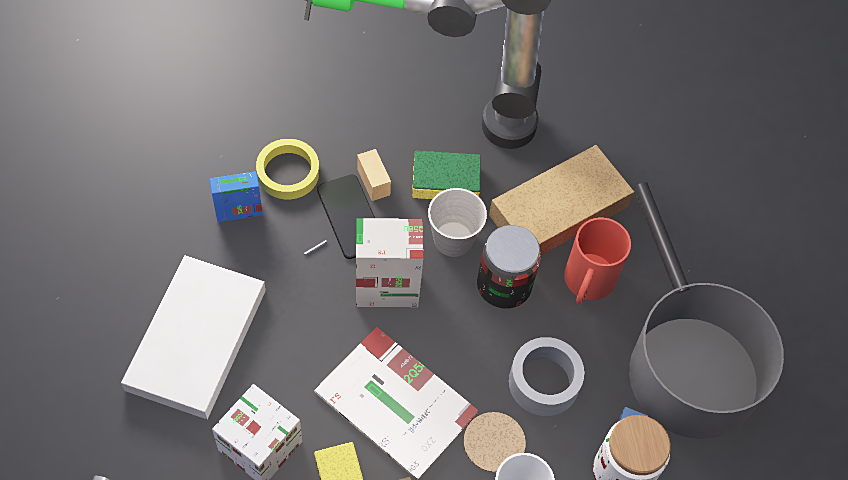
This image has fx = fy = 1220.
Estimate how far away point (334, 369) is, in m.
1.80
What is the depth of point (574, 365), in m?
1.77
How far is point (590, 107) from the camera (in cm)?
205.0
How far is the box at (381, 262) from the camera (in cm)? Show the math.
True span: about 9.3 cm
Edge pixels: (356, 262), (422, 262)
Span in pixels = 422 - 356 = 66 px
Depth = focal length * true span / span in pixels = 1220 * 9.3 / 66 = 171.9 cm
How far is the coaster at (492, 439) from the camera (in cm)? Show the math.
True span: about 8.7 cm
Edge pixels: (468, 457), (516, 423)
Span in pixels = sqrt((516 - 468)^2 + (457 - 423)^2) = 59 px
Depth = focal length * true span / span in pixels = 1220 * 8.7 / 59 = 179.9 cm
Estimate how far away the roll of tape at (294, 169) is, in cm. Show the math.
True span: about 9.8 cm
Edge pixels: (256, 169), (318, 169)
Span in pixels = 318 - 256 = 62 px
Depth = focal length * true span / span in pixels = 1220 * 9.8 / 62 = 192.8 cm
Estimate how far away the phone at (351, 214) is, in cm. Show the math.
True span: about 6.8 cm
Edge pixels: (330, 223), (370, 207)
Span in pixels = sqrt((370 - 330)^2 + (223 - 207)^2) = 43 px
Depth = focal length * true span / span in pixels = 1220 * 6.8 / 43 = 192.9 cm
